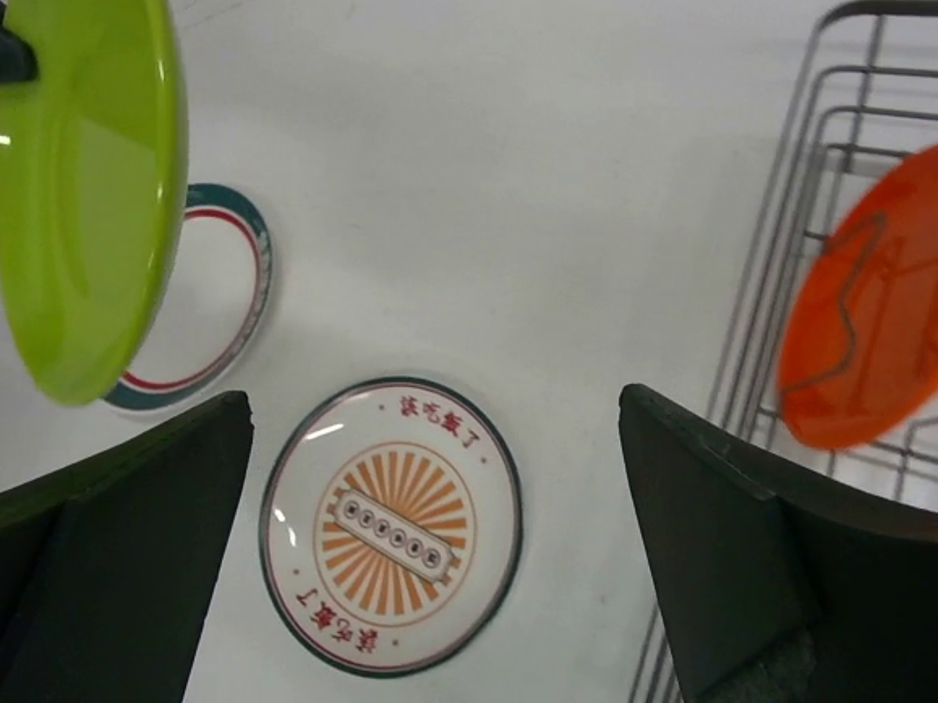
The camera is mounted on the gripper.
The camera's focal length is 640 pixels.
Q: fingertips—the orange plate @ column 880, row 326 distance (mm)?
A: The gap is 227mm.
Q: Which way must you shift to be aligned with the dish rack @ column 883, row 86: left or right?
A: Right, I think.
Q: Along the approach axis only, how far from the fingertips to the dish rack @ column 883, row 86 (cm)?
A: 29.0cm ahead.
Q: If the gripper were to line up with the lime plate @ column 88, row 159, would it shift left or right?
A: Looks like left.
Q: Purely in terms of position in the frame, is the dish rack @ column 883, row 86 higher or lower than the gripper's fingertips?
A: The dish rack @ column 883, row 86 is higher in the frame.
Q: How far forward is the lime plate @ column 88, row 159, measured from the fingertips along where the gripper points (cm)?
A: Approx. 10.0cm.
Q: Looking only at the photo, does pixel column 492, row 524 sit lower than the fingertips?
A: Yes.
